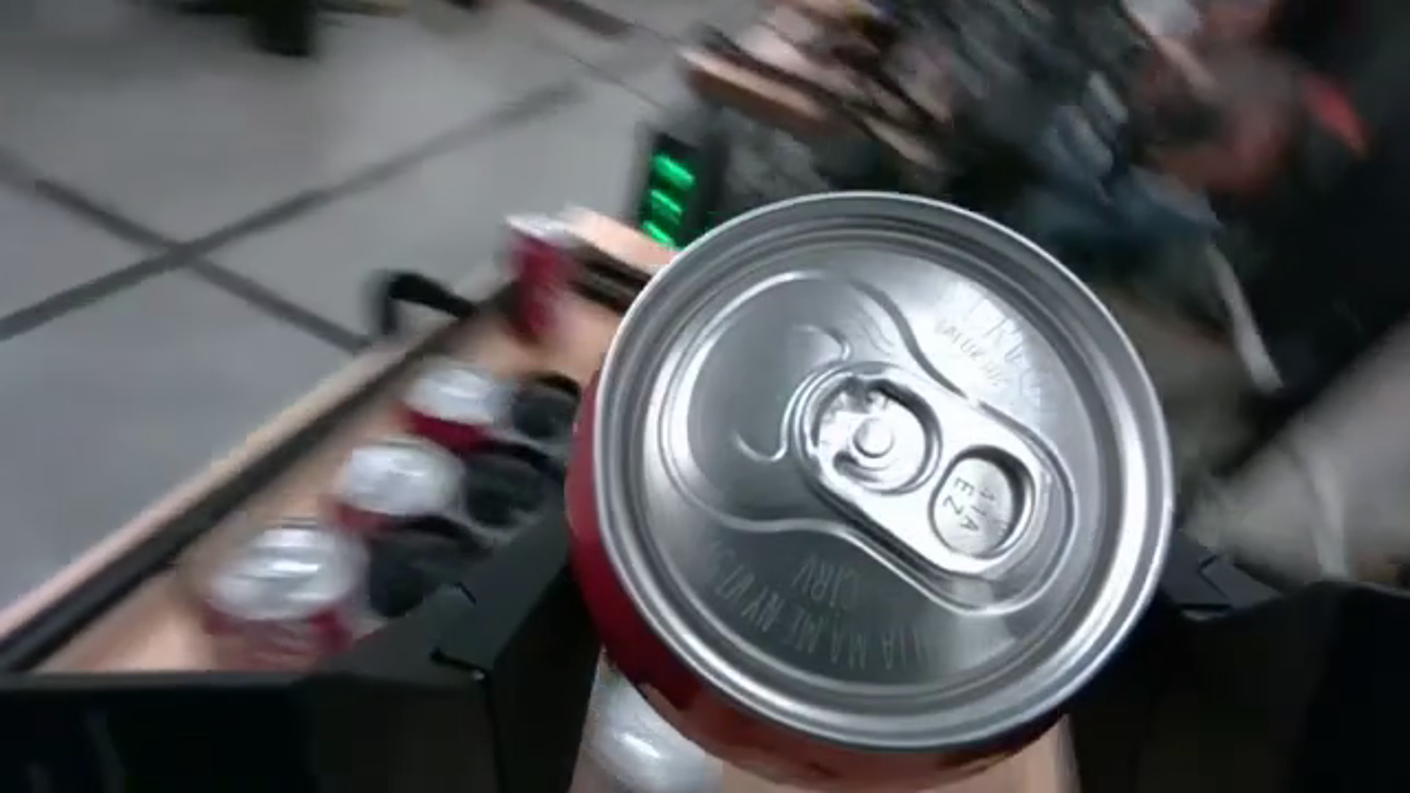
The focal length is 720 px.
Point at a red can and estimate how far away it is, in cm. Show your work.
Location: (540, 234)
Edge pixels: (541, 216), (541, 340)
Apparent span = 340 - 216 = 124 px
Real span ≈ 12.3 cm
Distance = focal length * real span / apparent span = 720 * 12.3 / 124 = 71.4 cm
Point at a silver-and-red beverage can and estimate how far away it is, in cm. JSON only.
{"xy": [457, 404], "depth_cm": 40.9}
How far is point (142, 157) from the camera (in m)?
2.26
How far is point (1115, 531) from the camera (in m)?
0.07
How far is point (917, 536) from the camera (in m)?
0.07
